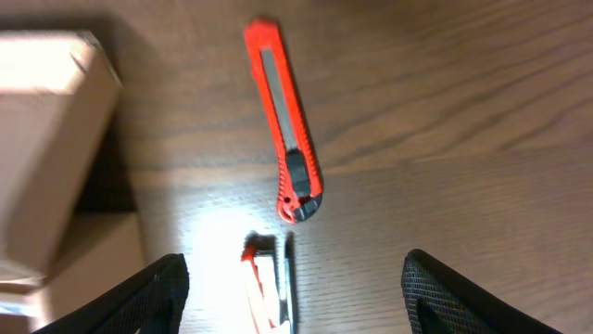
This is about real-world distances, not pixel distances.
What is the distance between the point at x=451, y=60 and the point at x=267, y=195, measured point to point? Answer in a sentence.
The distance from the point at x=451, y=60 to the point at x=267, y=195 is 6.7 in.
What's the z-distance of the point at x=451, y=60 from the camera? Answer in a sentence.
Seen from the camera, the point at x=451, y=60 lies at a depth of 8.5 in.
Depth reading at the point at x=567, y=246? Answer in a sentence.
The distance between the lens and the point at x=567, y=246 is 10.0 in.
